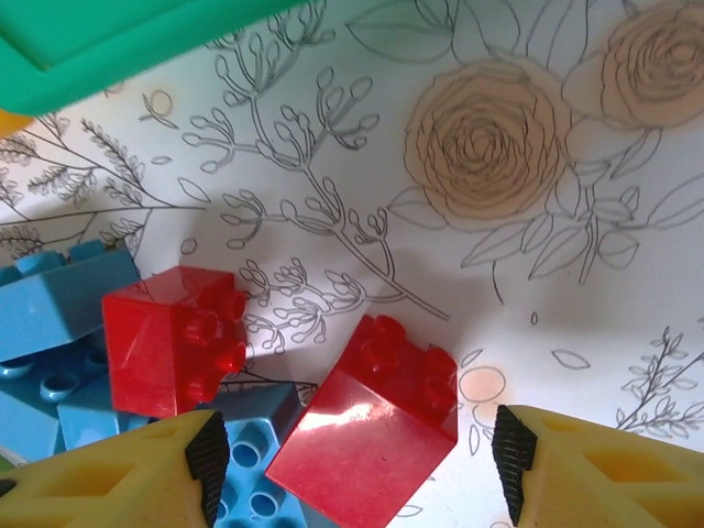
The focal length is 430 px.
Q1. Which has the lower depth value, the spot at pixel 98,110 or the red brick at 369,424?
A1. the red brick at 369,424

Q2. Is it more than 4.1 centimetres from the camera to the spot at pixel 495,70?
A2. yes

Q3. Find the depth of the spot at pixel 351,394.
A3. 9.4 centimetres

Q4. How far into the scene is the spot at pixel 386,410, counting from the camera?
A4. 9.3 centimetres

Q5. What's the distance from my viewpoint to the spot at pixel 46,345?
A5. 11.1 centimetres

